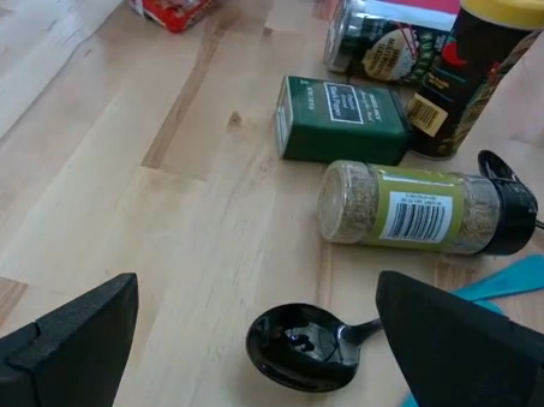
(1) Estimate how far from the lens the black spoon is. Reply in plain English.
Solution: Along the camera's viewing axis, the black spoon is 6.2 in out.
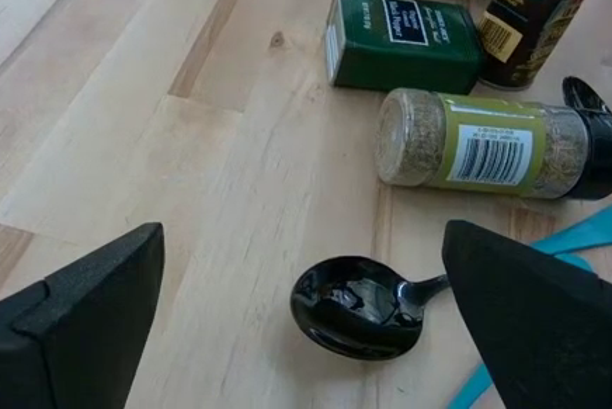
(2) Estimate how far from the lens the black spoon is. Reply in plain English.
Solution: Along the camera's viewing axis, the black spoon is 6.3 in out.
